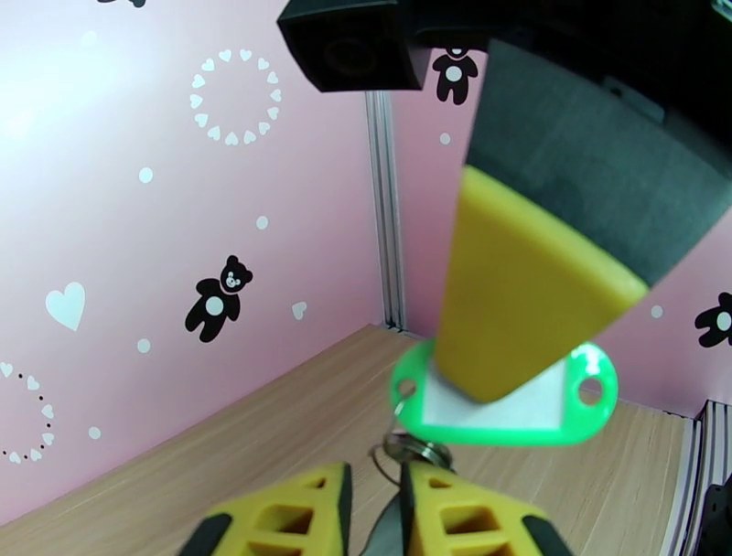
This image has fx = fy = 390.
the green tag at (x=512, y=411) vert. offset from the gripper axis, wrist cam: Up: 30 mm
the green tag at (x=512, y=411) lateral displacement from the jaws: Right: 25 mm
